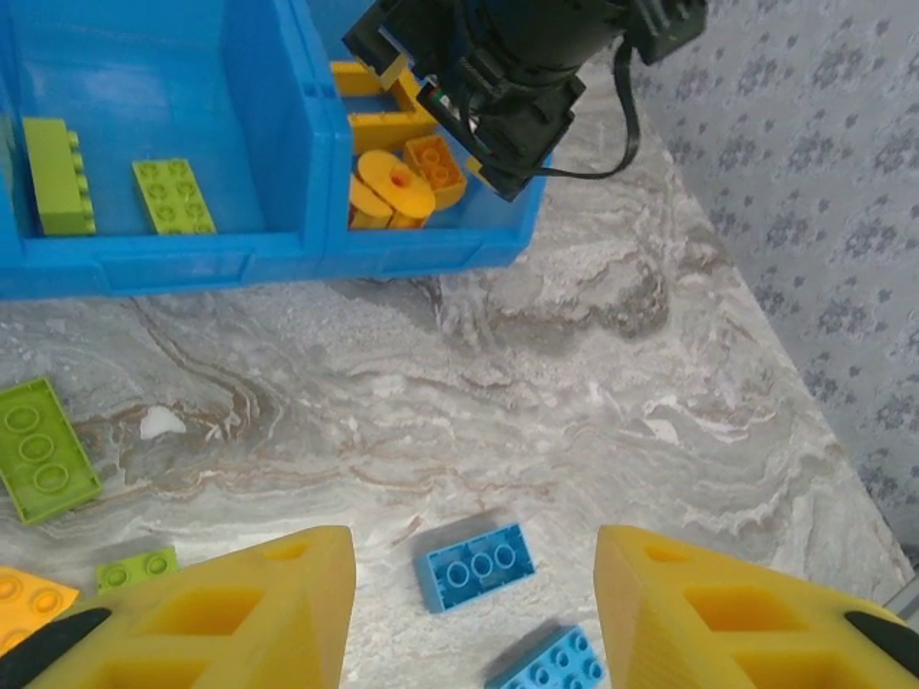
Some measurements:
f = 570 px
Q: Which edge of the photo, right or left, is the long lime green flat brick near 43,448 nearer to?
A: Left
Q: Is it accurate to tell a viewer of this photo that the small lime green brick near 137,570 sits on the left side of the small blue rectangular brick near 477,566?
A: Yes
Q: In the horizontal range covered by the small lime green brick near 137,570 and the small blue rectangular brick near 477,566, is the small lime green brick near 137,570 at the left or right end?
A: Left
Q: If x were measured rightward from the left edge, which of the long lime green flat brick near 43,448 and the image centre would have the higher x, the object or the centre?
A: The centre
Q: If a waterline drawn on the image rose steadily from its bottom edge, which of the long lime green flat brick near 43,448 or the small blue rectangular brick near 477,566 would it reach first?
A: The small blue rectangular brick
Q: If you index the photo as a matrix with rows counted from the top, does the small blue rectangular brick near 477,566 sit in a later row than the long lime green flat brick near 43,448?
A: Yes
